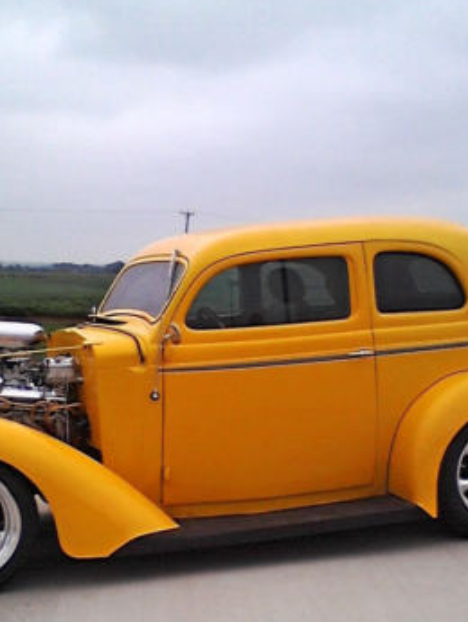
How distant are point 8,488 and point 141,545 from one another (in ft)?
2.34

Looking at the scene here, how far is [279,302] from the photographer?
5013mm

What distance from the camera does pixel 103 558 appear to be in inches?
182

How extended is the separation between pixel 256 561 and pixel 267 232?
178 centimetres

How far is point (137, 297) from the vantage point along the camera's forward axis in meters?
5.55

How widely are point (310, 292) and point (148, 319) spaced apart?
89 centimetres

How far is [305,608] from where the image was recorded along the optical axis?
4.06 metres

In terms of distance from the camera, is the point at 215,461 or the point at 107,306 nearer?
the point at 215,461

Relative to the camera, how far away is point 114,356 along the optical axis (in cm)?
467

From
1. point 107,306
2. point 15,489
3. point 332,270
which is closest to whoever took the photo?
point 15,489

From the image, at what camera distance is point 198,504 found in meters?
4.84

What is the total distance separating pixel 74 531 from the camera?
171 inches

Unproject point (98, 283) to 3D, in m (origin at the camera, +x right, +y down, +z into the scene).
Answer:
(-1.66, -0.34, 11.24)

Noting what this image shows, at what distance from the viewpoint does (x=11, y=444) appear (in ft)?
14.2

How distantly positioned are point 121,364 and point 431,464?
5.67 ft

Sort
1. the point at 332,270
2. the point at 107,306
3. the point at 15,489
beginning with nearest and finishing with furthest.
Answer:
1. the point at 15,489
2. the point at 332,270
3. the point at 107,306

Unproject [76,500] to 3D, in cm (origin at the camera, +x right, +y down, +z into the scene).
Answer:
(-76, 92, 436)

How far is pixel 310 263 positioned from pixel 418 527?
5.46ft

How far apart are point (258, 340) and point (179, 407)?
56cm

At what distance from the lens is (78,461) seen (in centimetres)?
447

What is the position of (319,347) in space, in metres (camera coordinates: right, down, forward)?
(0.46, 0.20, 4.95)

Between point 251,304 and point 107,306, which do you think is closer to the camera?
point 251,304
